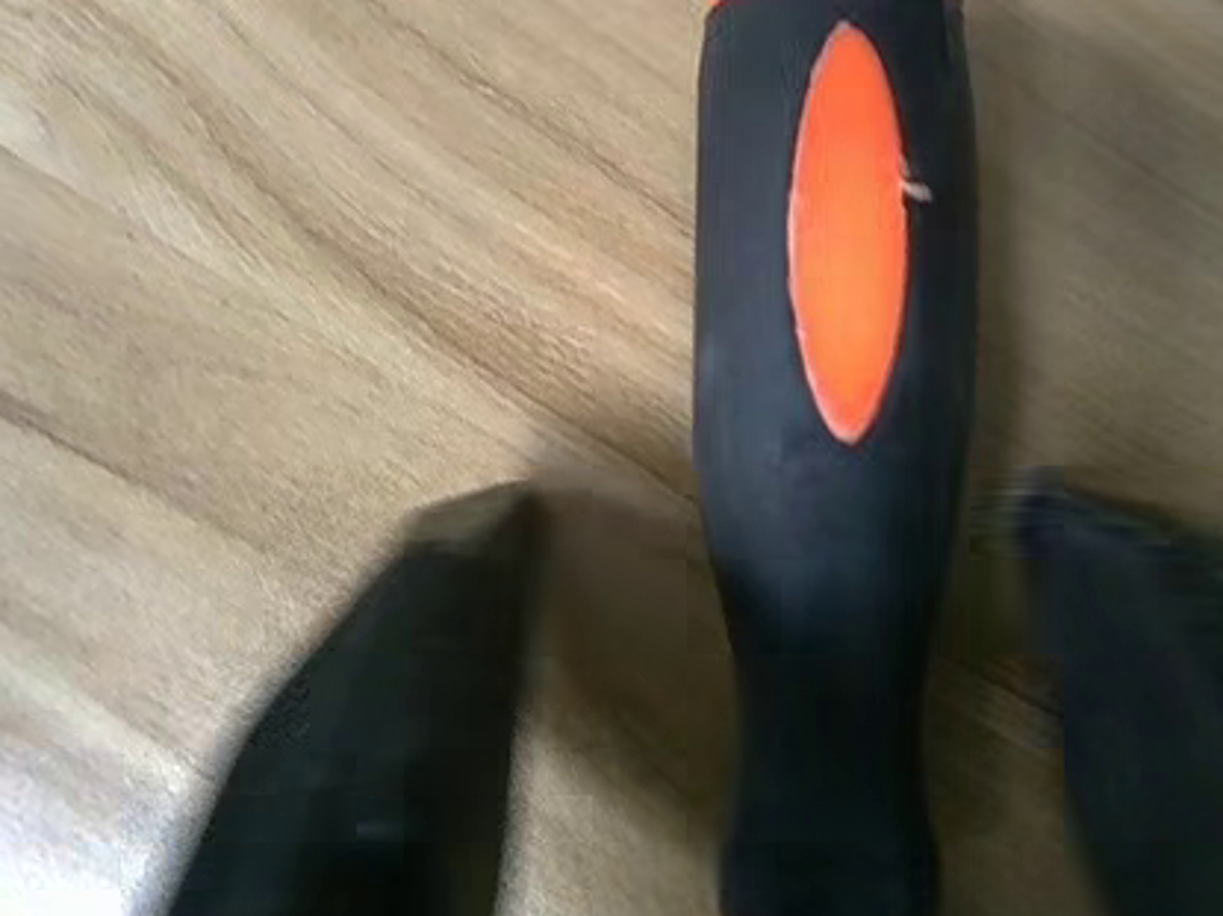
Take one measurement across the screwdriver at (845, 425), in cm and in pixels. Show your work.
True span ≈ 2.3 cm
Edges: (694, 425), (973, 425)
Span in the image = 973 - 694 = 279 px
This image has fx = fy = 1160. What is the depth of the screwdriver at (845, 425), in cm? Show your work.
Depth = focal length × true span / span in the image = 1160 × 2.3 / 279 = 9.6 cm
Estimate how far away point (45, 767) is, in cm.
10.4
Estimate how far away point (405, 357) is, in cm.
11.0
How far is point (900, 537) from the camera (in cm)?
9.2
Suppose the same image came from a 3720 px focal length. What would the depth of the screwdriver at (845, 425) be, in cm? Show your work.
Depth = focal length × true span / span in the image = 3720 × 2.3 / 279 = 30.7 cm
